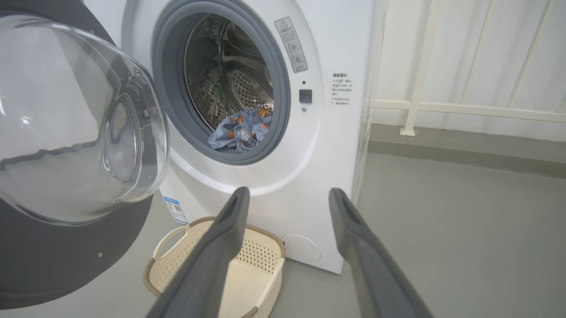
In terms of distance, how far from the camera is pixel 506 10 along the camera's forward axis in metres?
0.831

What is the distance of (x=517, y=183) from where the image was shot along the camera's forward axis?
34.22 inches

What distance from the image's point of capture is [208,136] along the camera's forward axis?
574 millimetres

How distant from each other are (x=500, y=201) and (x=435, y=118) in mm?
582

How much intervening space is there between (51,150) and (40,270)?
5.65 inches

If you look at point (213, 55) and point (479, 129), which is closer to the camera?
point (213, 55)

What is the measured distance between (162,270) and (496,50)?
152.3 centimetres

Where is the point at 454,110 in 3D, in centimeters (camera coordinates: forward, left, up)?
(106.6, -86.9, 32.9)

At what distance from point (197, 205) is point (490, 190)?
110.7 cm

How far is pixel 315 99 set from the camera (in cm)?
37.1

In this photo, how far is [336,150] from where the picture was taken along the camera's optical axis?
38.6 centimetres

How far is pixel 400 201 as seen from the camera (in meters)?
0.824

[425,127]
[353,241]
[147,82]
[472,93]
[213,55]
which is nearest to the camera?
[353,241]

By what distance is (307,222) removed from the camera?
1.673 ft

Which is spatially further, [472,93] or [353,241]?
[472,93]

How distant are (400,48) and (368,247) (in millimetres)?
1326

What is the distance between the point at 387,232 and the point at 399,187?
28.2cm

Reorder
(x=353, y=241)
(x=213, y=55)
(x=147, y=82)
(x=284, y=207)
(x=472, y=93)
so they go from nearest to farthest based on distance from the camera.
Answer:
(x=353, y=241)
(x=147, y=82)
(x=284, y=207)
(x=213, y=55)
(x=472, y=93)

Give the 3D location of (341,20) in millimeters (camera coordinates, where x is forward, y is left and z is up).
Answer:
(285, -81, 207)

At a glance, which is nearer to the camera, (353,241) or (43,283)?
(353,241)

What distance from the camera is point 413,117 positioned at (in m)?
1.152

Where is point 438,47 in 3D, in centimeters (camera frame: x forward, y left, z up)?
(100.2, -74.7, 61.1)

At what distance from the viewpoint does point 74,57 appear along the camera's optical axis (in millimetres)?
287
